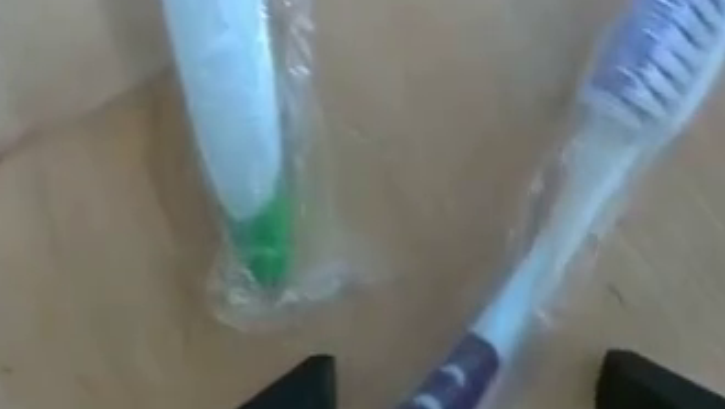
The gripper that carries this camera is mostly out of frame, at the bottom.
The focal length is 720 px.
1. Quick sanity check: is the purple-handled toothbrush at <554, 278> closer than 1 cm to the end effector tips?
No.
